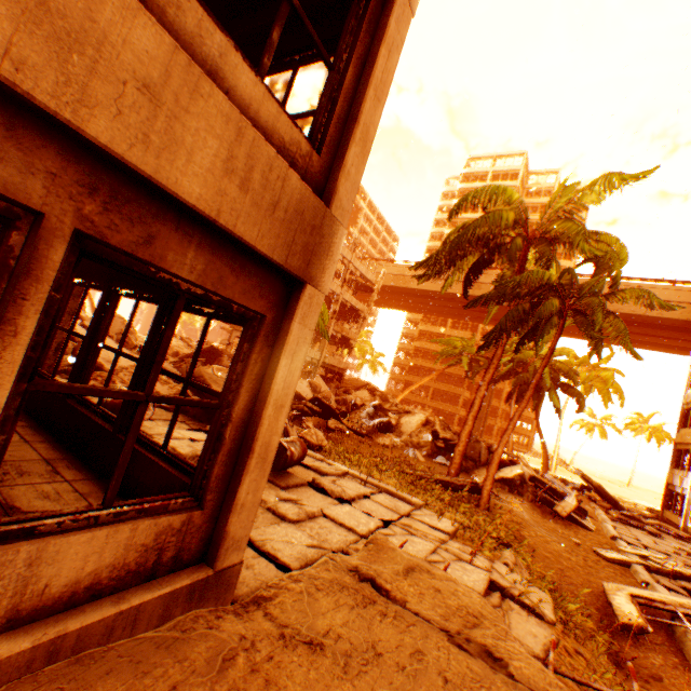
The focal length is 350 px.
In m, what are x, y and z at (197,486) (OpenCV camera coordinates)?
(-1.14, 1.08, 2.64)

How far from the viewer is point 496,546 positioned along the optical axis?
22.0ft

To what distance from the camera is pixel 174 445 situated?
20.9ft

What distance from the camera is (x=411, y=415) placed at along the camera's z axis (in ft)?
73.9

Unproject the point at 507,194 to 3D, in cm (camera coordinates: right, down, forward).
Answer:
(565, -523, 1201)

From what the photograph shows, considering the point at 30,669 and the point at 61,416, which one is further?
the point at 61,416

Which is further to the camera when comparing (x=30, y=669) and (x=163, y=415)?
(x=163, y=415)

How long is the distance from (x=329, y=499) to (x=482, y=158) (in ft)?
232

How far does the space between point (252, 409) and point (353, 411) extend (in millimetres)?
21654

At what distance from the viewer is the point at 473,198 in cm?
1209

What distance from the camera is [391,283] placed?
44.6 metres

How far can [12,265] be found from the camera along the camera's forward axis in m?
1.54

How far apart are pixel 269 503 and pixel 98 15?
518 centimetres

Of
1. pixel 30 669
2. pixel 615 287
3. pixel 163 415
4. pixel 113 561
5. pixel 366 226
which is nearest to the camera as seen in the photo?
pixel 30 669

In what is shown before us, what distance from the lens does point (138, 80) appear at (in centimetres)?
163

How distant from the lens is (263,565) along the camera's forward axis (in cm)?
363

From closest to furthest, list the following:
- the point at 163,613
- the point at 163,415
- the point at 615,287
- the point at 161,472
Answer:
the point at 163,613, the point at 161,472, the point at 163,415, the point at 615,287

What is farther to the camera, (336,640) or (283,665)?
(336,640)

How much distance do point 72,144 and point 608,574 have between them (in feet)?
44.3

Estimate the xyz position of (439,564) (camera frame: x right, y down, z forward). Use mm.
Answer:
(1327, 3070, 4852)

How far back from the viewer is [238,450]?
9.29ft

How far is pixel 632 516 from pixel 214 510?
77.1ft

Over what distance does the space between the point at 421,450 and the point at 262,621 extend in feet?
57.0
